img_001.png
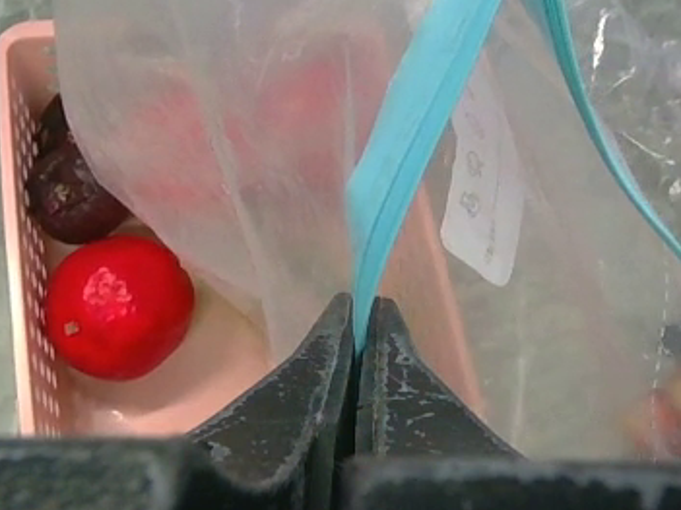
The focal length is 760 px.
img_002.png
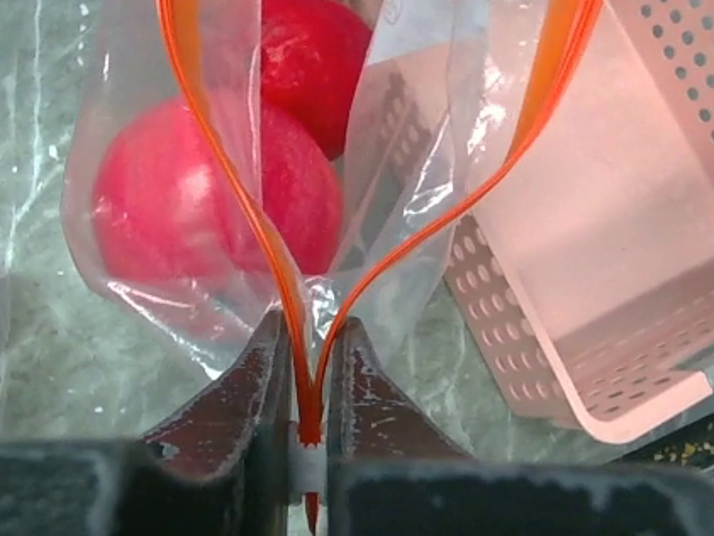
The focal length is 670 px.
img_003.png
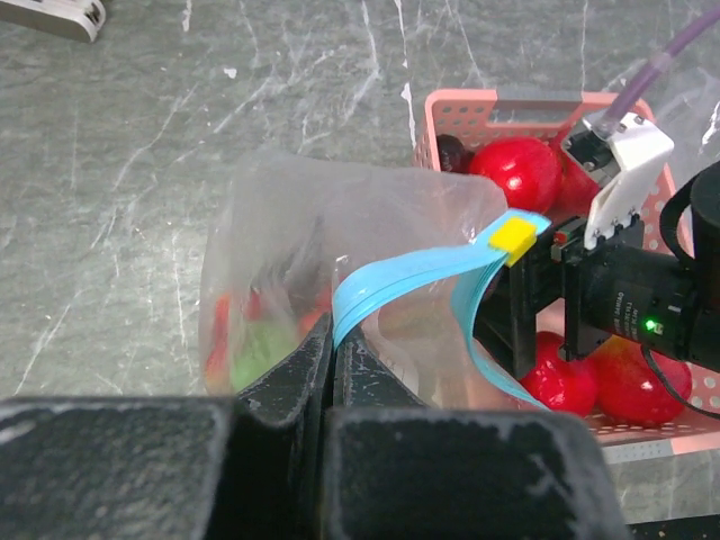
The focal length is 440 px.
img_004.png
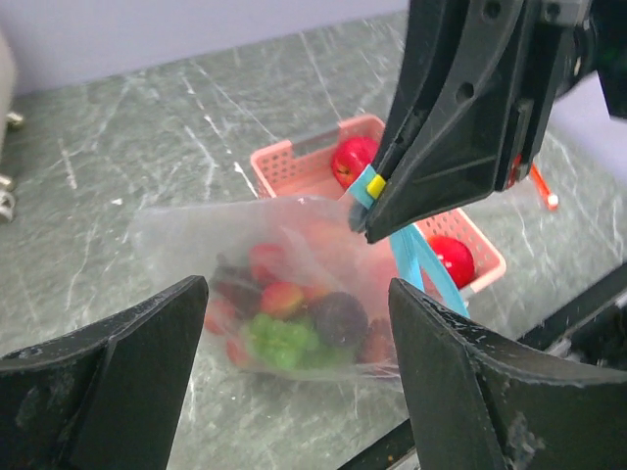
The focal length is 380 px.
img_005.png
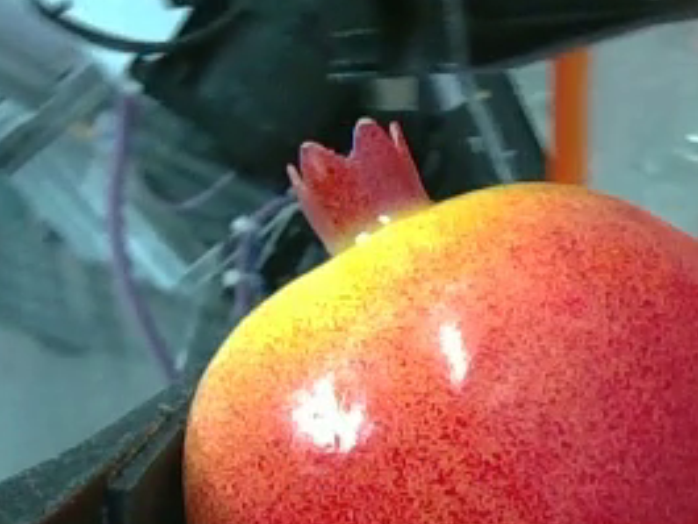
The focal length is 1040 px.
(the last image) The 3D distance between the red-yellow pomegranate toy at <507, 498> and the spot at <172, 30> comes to 36.0cm.
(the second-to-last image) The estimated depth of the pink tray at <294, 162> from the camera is 54.9cm.
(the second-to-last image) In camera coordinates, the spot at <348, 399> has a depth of 44.0cm.
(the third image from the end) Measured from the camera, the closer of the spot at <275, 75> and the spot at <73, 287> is the spot at <73, 287>.
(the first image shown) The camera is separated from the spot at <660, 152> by 56.7cm.
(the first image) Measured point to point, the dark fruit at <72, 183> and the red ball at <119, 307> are 6.9cm apart.
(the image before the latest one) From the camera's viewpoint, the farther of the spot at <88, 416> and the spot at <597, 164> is the spot at <597, 164>.
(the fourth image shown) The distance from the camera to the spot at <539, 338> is 52.1cm.
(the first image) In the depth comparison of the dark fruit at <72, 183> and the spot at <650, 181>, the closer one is the dark fruit at <72, 183>.
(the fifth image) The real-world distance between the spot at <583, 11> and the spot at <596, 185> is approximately 23.8cm.
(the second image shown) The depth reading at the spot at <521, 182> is 38.5cm.
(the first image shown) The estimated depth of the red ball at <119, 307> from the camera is 37.5cm.
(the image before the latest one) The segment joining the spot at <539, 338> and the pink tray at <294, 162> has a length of 41.8cm.
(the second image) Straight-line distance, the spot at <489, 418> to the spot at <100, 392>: 19.5cm.
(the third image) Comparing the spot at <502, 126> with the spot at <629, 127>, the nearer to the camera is the spot at <629, 127>.
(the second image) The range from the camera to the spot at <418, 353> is 34.9cm.
